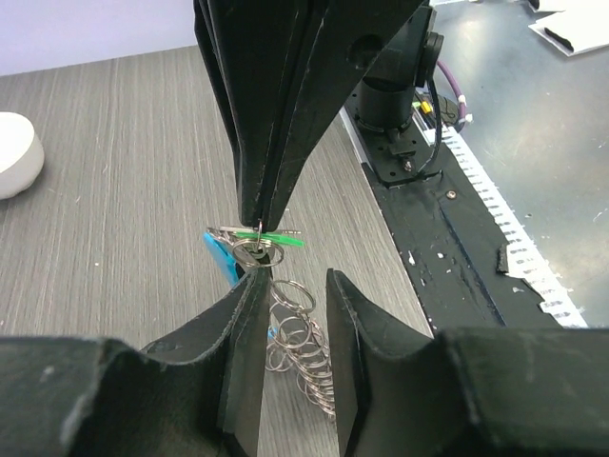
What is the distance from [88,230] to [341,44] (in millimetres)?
384

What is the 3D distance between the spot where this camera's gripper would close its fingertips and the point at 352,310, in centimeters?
5.5

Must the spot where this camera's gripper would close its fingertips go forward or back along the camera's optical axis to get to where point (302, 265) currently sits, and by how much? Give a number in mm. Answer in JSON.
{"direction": "forward", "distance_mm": 206}

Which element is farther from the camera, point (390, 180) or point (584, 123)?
point (584, 123)

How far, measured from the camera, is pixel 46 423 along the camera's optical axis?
0.098ft

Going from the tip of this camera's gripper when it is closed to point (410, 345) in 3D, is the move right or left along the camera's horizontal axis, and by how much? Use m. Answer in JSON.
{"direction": "right", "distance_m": 0.024}

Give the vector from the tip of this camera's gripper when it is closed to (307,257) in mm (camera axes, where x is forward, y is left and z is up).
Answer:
(211, -6, -8)

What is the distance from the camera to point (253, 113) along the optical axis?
0.100 meters

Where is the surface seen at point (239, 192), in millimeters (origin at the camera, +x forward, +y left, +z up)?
(134, 24, 13)

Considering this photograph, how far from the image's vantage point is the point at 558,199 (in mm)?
385

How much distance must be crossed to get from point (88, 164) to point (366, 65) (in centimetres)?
44.5

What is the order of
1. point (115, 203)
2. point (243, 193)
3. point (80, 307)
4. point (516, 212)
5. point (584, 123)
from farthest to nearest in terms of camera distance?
1. point (584, 123)
2. point (115, 203)
3. point (516, 212)
4. point (80, 307)
5. point (243, 193)

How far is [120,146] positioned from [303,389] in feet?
1.187

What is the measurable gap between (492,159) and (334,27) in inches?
15.62

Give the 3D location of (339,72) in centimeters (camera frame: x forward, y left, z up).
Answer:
(9.2, -0.8, 3.9)

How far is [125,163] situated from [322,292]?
0.934 ft

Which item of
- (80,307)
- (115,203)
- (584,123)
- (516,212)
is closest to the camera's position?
(80,307)

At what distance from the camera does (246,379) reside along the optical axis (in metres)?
0.089

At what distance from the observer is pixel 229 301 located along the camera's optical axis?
0.343 ft

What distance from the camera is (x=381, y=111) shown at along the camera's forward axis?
413mm

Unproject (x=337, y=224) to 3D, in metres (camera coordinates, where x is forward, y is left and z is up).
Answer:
(0.380, -0.032, 0.006)

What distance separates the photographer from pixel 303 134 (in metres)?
0.107

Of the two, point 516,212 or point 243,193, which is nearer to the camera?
point 243,193

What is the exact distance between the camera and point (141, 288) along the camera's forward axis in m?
0.348

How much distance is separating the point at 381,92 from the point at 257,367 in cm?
35.2

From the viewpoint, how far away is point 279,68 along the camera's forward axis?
0.090 meters

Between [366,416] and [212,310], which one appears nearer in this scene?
[366,416]
